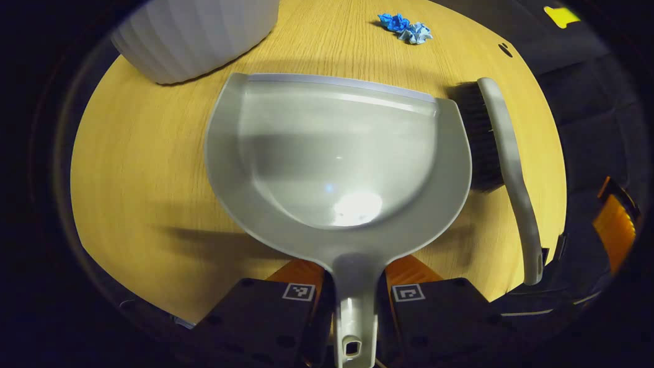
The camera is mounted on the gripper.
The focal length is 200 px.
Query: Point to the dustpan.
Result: x=335, y=155
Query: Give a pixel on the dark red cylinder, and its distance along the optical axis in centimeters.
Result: The camera can't see the dark red cylinder from here.
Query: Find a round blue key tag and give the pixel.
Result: I can't see the round blue key tag here.
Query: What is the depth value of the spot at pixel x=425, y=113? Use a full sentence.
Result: From the lens, the spot at pixel x=425, y=113 is about 14.8 centimetres away.
